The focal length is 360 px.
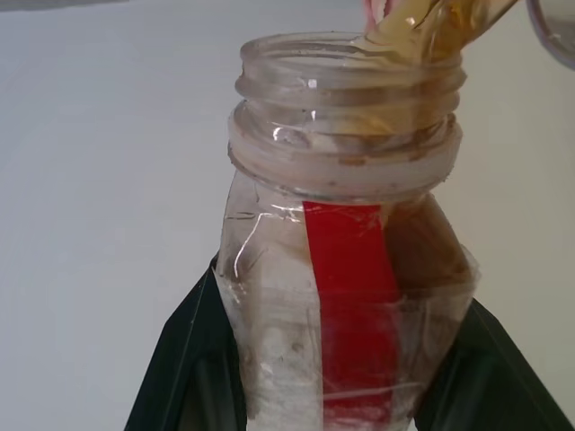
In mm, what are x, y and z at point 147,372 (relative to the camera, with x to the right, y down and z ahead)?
(-25, 27, 62)

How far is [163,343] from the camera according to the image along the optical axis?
6.6cm

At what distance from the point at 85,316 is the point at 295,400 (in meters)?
0.489

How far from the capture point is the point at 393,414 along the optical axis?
69 millimetres

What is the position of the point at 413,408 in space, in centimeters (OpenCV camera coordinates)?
(2.5, 3.8, 6.9)

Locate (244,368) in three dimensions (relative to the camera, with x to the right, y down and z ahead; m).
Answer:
(-0.008, 0.030, 0.070)

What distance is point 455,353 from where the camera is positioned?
0.213 feet

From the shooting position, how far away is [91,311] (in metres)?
0.468

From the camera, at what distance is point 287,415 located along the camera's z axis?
2.84 inches

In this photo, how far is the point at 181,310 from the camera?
0.072 meters

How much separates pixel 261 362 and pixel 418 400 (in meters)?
0.032

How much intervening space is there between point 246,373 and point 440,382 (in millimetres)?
37

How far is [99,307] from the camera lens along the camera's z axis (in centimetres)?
46.9

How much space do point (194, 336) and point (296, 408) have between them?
26 mm

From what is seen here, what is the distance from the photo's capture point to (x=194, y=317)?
68mm

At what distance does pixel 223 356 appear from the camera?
63mm
